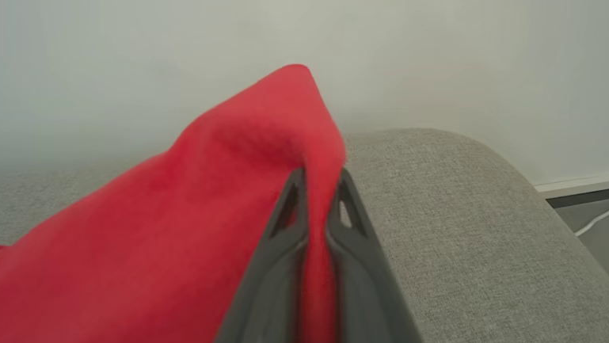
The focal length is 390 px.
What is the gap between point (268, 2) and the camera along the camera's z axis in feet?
1.20

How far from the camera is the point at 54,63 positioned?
1.273 feet

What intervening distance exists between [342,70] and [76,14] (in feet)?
0.86

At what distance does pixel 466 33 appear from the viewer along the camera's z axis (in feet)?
1.37

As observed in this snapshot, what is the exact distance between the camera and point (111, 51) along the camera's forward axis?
386 mm

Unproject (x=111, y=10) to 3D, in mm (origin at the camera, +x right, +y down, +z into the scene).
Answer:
(-178, -149, 359)

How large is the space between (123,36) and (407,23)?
287 millimetres

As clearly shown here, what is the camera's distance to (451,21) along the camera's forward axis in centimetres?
40.5

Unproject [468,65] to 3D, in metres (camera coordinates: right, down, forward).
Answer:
(0.199, -0.128, 0.451)

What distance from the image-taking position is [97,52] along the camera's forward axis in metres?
0.38

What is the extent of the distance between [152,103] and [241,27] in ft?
0.44

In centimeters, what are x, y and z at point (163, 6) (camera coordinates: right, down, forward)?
(-13.2, -15.4, 36.1)

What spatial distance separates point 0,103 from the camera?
41.0 cm

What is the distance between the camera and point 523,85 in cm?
48.4

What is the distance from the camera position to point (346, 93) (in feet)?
1.47
